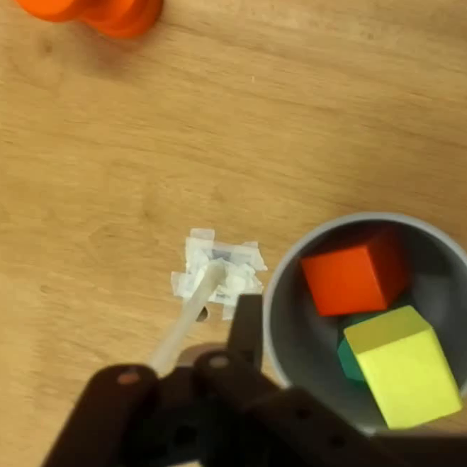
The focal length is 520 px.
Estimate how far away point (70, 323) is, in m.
0.281
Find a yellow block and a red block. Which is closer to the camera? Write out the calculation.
Yellow block: at (410, 379), depth ≈ 19.1 cm
Red block: at (346, 285), depth ≈ 21.2 cm
Comparison: 19.1 < 21.2
Answer: yellow block
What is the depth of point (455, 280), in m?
0.234
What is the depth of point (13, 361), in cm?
29.0
